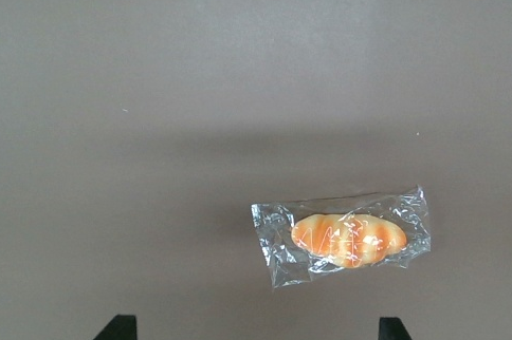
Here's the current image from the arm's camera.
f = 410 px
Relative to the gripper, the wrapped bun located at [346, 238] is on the right.
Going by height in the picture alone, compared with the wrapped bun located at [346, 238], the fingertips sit lower.
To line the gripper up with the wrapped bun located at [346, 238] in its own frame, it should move 8.3 cm right and 7.3 cm down.
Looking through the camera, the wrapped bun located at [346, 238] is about 46.4 cm away.
